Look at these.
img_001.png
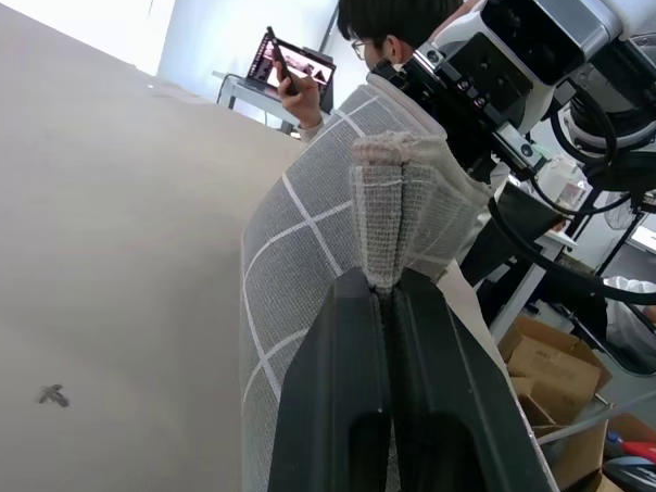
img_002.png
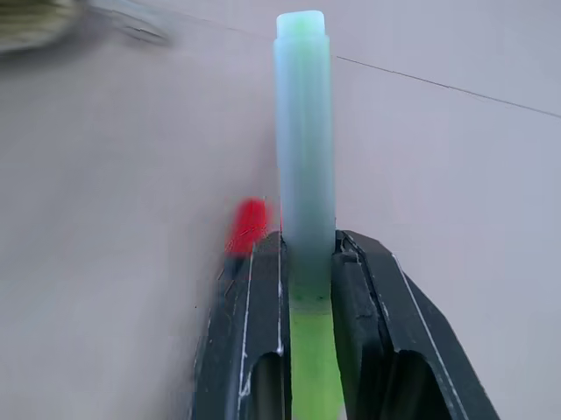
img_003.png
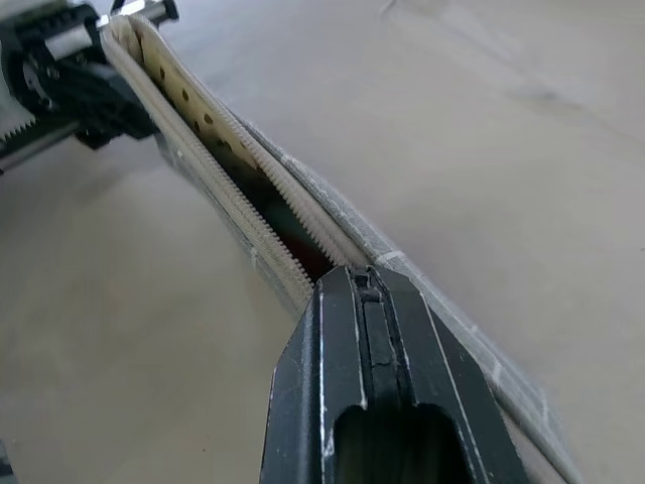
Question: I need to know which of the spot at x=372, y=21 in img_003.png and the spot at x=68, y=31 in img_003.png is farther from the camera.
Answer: The spot at x=372, y=21 in img_003.png.

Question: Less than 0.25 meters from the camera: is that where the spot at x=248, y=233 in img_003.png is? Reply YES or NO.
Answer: YES.

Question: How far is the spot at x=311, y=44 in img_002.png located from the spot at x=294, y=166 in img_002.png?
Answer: 0.029 meters.

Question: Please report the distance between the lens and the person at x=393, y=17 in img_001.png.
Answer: 0.857 meters.

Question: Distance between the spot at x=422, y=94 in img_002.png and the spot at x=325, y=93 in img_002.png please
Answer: 0.191 meters.

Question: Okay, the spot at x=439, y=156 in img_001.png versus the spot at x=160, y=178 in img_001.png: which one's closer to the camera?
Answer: The spot at x=439, y=156 in img_001.png.

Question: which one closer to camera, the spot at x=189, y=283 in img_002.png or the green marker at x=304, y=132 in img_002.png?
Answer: The green marker at x=304, y=132 in img_002.png.

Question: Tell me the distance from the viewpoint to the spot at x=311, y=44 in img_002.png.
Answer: 0.079 meters.

